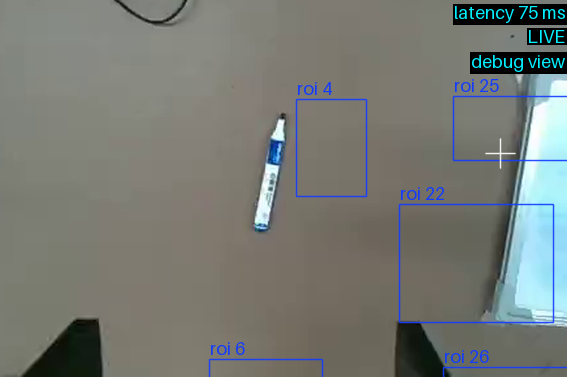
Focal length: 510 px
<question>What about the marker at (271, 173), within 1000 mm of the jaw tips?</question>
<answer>yes</answer>
